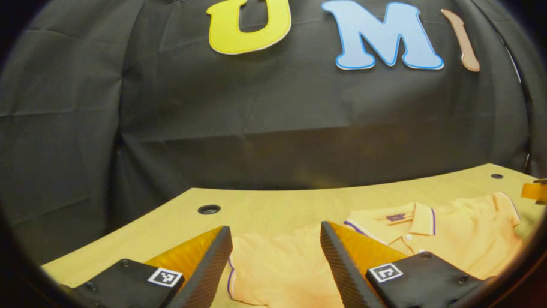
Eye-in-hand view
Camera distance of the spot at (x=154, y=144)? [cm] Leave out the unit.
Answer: 63.3
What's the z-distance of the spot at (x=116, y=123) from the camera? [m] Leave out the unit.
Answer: 0.645
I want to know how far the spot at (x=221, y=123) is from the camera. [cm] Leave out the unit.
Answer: 56.9
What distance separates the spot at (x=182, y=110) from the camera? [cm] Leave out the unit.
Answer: 58.6
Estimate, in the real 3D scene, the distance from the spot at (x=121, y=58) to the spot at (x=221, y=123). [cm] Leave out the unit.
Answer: 68.6
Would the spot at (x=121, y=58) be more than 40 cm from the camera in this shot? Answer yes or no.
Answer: yes
